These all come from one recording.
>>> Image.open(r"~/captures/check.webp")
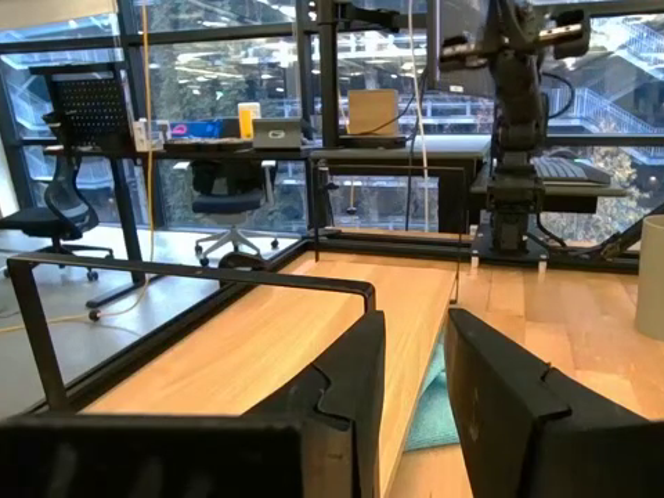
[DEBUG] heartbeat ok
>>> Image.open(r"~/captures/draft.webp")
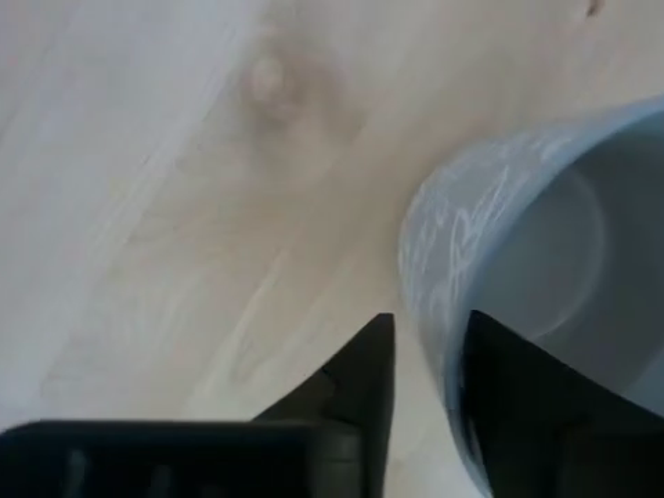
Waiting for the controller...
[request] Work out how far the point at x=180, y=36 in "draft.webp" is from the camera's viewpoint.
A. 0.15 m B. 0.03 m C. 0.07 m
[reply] A
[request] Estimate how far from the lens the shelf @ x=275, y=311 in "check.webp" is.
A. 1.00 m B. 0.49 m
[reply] B
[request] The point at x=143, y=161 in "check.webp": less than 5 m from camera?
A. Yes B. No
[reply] A
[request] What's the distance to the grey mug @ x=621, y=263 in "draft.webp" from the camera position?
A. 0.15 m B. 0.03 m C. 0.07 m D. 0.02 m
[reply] A
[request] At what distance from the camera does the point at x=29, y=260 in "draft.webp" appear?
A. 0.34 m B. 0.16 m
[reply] B
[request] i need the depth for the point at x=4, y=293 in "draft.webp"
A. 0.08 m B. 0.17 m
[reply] B
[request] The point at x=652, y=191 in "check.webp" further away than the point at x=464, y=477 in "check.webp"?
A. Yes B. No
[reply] A
